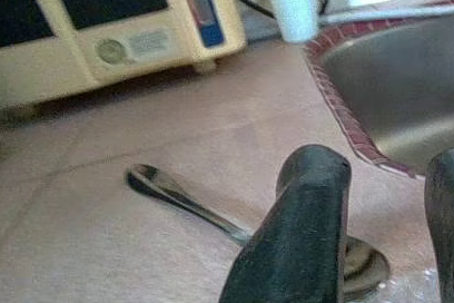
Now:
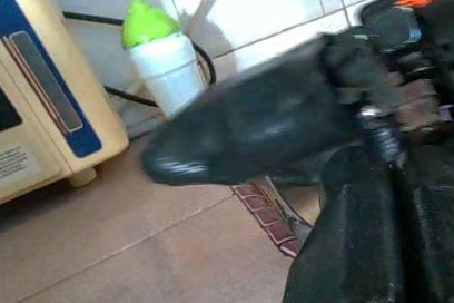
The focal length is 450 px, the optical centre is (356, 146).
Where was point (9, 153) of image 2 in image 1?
[154, 32]
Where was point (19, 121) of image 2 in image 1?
[165, 7]
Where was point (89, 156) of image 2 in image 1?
[213, 48]
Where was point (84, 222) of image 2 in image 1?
[201, 101]
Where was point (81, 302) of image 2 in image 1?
[193, 158]
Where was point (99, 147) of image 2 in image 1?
[222, 42]
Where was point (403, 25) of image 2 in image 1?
moved
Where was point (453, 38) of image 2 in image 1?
moved
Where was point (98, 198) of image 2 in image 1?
[214, 85]
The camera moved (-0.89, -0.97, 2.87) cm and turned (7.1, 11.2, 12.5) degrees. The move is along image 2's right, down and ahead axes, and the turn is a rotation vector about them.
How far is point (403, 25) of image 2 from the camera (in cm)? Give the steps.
Match in image 1: it moved, so can't triangulate
Depth by eye ≈ 11.6 cm
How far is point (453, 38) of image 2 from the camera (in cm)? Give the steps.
Match in image 1: it moved, so can't triangulate
Depth by eye ≈ 11.5 cm
